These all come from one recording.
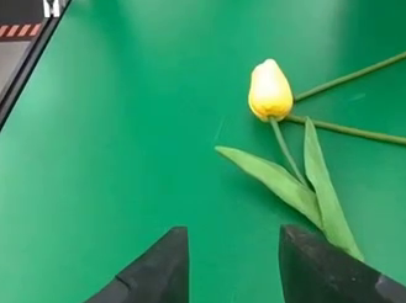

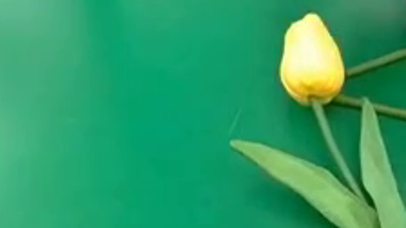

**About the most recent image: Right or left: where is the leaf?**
right

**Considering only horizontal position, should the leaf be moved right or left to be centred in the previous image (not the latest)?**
left

